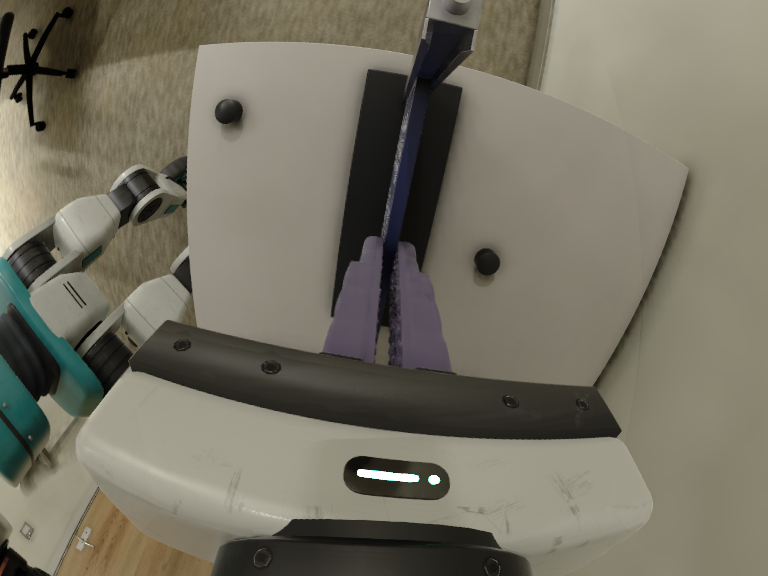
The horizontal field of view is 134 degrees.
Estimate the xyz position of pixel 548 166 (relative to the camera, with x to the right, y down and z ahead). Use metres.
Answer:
(0.176, -0.130, 0.305)

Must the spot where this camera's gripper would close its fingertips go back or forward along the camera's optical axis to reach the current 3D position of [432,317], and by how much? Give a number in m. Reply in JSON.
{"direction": "back", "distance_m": 0.082}

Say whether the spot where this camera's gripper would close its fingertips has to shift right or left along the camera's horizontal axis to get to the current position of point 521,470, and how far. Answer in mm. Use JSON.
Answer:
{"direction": "right", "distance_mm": 26}

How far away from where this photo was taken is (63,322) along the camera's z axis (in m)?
0.361

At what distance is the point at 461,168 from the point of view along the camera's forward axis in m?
0.312

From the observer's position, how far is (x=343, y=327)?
0.109m

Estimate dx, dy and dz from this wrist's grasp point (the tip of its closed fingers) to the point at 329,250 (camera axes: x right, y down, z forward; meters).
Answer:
(-0.062, -0.022, 0.150)

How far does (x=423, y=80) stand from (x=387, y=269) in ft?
0.366

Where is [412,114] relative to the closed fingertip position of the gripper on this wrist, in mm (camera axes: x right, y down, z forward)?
(13, -72, -51)

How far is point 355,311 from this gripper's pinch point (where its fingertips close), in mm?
93

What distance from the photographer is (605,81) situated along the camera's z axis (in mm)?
475

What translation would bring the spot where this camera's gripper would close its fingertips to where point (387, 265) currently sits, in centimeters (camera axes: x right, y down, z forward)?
(0.0, 0.6, -1.1)

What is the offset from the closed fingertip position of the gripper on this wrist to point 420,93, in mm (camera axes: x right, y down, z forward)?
(17, -82, -56)

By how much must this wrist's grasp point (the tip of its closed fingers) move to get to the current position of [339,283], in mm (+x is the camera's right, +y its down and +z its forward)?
(-51, 15, 148)

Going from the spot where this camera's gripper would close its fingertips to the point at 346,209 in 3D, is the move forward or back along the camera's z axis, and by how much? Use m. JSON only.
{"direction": "forward", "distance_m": 0.111}

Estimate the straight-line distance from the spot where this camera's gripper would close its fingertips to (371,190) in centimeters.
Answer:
12.7

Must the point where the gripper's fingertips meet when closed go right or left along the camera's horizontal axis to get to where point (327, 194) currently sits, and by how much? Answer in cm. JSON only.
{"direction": "left", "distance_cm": 6.1}

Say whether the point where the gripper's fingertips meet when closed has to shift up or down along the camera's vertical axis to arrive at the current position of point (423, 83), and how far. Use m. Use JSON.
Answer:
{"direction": "up", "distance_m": 0.088}
